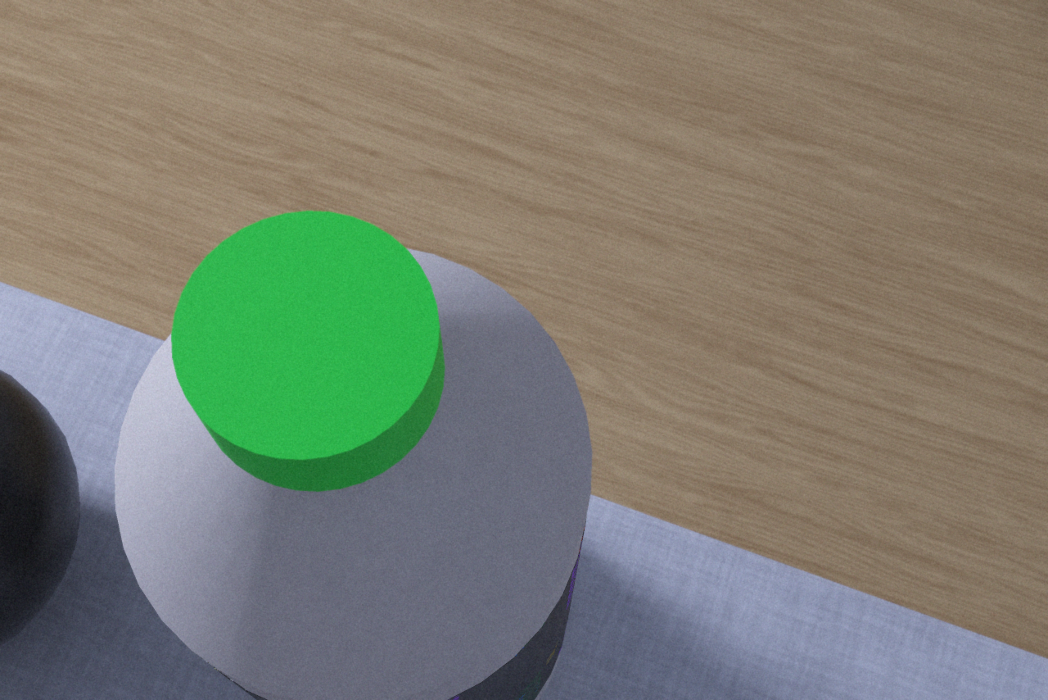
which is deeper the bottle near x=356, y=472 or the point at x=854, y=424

point at x=854, y=424

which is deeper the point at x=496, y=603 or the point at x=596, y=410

point at x=596, y=410

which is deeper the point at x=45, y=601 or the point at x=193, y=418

point at x=45, y=601

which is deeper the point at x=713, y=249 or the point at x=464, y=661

point at x=713, y=249

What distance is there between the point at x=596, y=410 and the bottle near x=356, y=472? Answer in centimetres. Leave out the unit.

104.0

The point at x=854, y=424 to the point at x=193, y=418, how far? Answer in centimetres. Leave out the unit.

106.5

